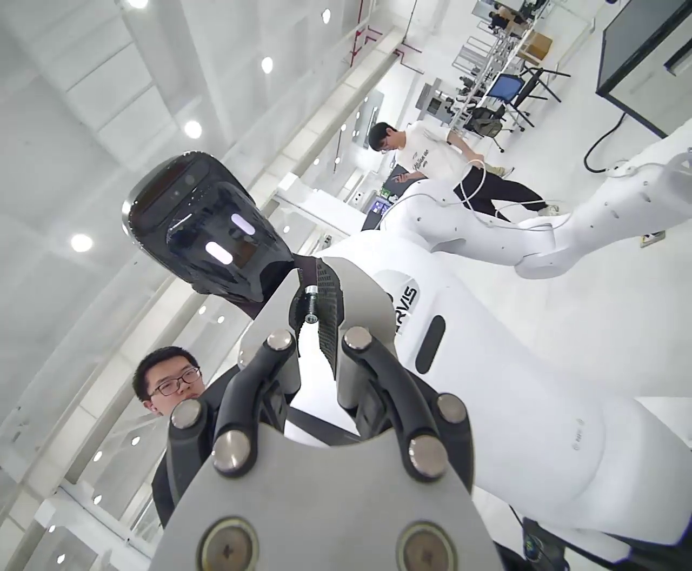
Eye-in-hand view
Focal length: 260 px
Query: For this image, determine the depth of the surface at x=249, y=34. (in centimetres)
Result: 333.3 cm
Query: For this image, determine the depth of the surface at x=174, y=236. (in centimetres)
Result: 31.1 cm
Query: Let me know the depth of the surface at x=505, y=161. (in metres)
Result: 3.330 m
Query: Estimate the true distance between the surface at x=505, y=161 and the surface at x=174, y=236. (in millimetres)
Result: 4231 mm
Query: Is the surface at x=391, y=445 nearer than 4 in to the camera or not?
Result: Yes
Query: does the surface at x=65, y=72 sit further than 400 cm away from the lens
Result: No
